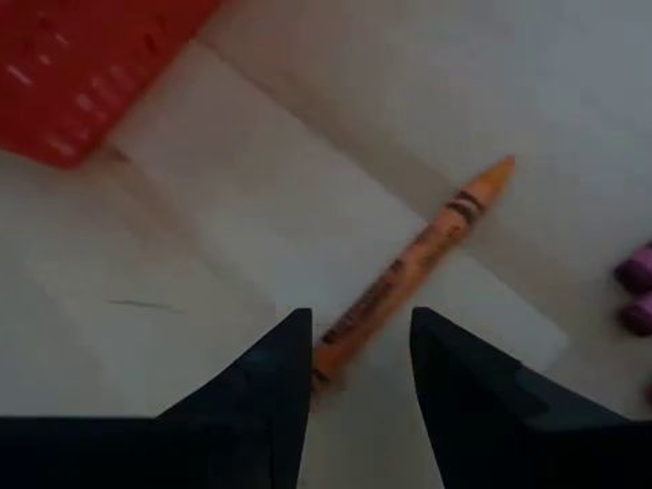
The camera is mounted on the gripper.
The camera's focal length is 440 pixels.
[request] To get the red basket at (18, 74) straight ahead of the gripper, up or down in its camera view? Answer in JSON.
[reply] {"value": "up"}
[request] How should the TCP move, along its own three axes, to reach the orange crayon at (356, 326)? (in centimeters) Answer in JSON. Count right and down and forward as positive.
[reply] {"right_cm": -0.2, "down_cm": 0.5, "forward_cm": 0.6}
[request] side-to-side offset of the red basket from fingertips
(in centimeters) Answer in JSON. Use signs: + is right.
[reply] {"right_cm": -8.5}
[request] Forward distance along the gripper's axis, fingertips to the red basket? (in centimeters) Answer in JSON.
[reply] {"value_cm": 1.9}
